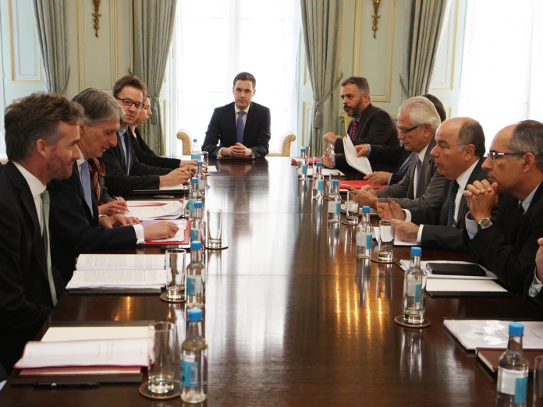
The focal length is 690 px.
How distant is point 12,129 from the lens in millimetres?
2505

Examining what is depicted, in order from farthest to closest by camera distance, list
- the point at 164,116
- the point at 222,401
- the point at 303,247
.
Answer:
the point at 164,116 → the point at 303,247 → the point at 222,401

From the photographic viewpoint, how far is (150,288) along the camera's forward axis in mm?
2282

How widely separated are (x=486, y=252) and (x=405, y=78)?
637 centimetres

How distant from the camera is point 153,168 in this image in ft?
18.2

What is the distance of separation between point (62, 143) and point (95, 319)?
0.82 meters

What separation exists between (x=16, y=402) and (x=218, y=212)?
1.61 m

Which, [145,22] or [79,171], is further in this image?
[145,22]

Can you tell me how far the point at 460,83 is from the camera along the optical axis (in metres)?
8.94

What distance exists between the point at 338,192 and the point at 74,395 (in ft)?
7.67

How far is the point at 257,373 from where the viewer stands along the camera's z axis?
1.62 metres

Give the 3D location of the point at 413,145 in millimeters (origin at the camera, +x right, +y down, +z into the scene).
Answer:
(917, -377, 4494)

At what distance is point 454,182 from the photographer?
3.59 metres

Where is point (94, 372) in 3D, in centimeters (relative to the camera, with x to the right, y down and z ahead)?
(-41, 39, 161)

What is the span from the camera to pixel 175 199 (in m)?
4.34

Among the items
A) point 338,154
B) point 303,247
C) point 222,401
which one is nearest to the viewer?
point 222,401

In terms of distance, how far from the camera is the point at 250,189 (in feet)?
15.8

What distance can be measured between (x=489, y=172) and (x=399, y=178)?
7.47ft

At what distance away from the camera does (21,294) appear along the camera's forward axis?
2303mm

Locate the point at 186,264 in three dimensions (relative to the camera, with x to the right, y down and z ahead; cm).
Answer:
(-32, 23, 259)

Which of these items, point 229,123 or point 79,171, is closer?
point 79,171

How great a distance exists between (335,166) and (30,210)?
3.97 metres

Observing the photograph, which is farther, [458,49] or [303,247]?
[458,49]
